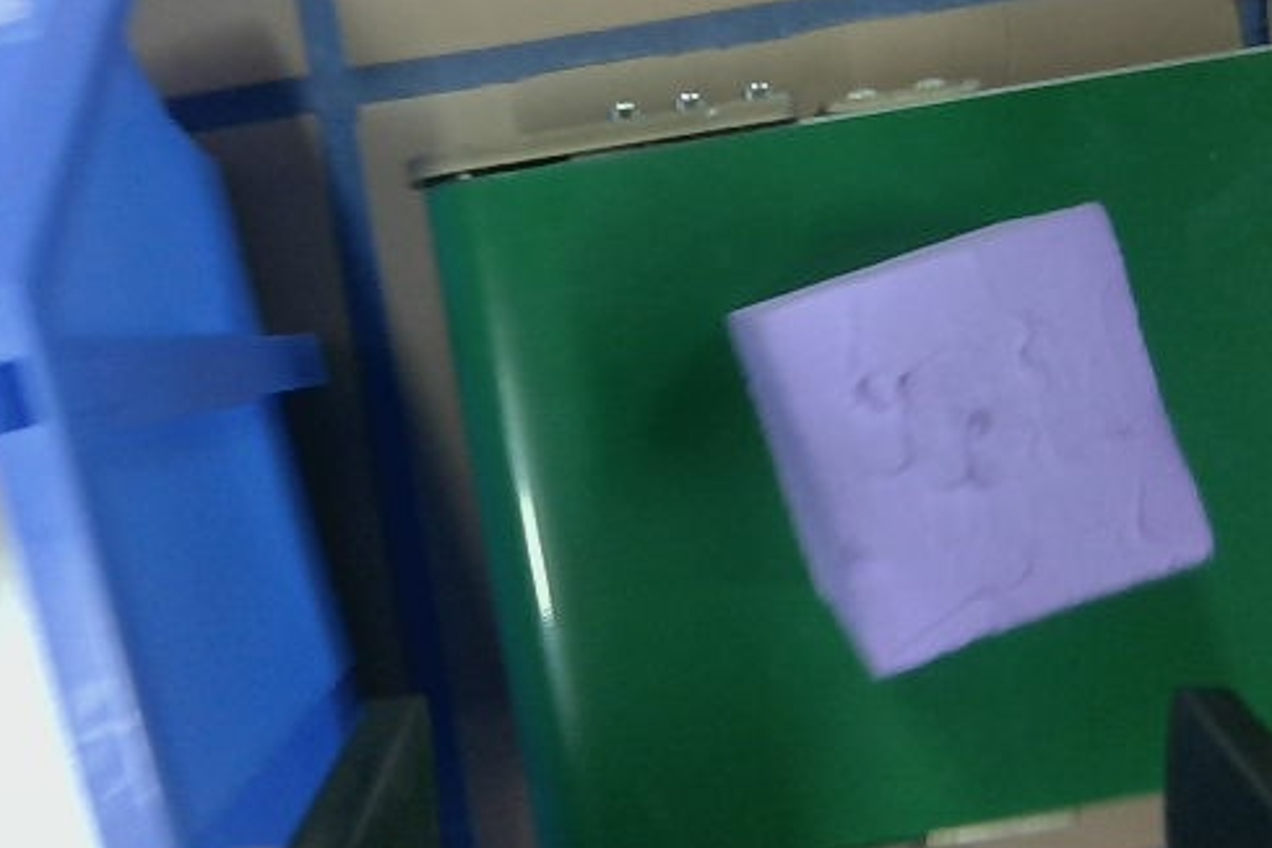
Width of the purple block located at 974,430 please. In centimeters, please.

6.8

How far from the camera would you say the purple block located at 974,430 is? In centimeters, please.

20.6

